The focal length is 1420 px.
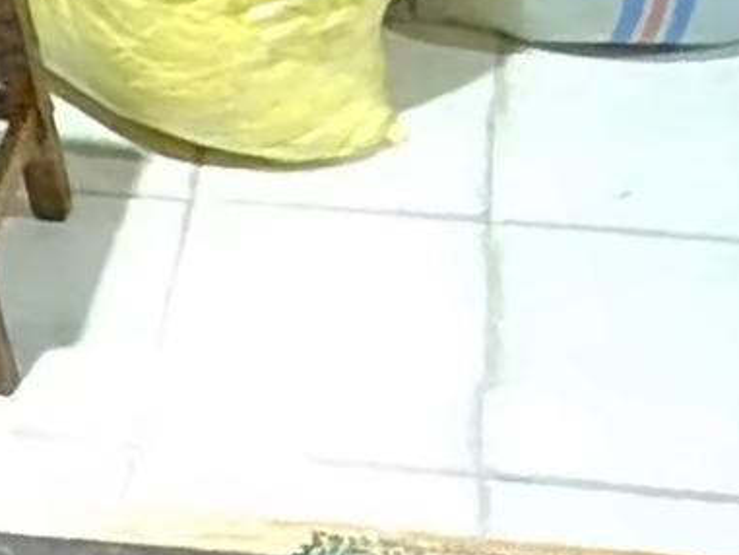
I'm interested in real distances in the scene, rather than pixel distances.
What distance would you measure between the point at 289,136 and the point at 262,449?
0.476 metres

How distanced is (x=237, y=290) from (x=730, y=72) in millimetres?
778

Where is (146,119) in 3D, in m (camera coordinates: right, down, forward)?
(-0.306, -0.217, 1.922)

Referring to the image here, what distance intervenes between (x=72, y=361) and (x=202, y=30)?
44.9 centimetres

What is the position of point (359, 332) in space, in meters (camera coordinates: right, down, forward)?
(-0.013, 0.068, 1.751)

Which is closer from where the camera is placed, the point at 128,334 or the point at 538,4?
the point at 128,334

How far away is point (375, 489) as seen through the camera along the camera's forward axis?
1.646 metres

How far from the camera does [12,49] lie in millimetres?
1644

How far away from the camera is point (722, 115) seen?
77.78 inches

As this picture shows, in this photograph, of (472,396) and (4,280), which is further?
(4,280)

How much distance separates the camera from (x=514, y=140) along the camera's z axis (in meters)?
1.969

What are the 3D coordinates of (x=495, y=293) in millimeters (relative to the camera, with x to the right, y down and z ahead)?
(162, 21, 1850)

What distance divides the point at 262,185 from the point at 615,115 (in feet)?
1.606

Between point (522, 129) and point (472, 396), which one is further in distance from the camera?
point (522, 129)

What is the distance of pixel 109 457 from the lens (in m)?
1.665

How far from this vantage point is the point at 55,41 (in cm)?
189.2

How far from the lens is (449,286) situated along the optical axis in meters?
1.805

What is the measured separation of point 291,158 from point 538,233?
0.358 metres

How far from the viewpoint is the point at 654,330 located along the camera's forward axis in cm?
182.9

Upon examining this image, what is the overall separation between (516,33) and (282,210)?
437 millimetres

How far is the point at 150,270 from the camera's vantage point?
1.811 metres
